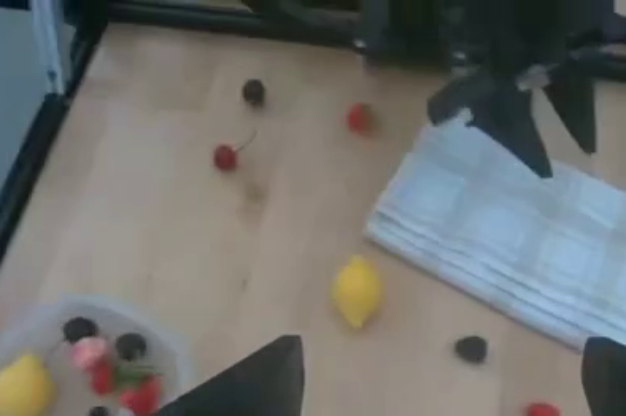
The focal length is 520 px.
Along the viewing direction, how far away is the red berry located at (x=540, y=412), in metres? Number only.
0.420
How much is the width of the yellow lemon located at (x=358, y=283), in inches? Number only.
1.7
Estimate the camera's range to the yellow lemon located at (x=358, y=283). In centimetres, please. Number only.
43.0
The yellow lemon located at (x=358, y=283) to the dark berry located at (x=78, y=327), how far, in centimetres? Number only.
23.8
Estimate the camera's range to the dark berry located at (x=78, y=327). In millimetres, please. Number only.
429
